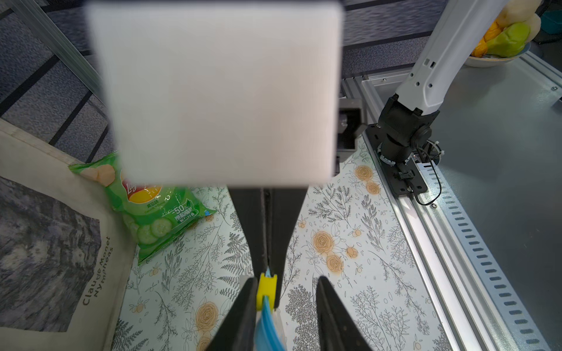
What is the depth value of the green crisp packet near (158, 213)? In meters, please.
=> 0.368 meters
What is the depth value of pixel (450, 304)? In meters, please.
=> 0.313 meters
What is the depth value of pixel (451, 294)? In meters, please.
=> 0.319 meters
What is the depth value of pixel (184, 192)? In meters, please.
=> 0.392 meters
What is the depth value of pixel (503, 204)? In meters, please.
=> 0.384 meters
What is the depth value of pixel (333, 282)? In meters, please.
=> 0.345 meters
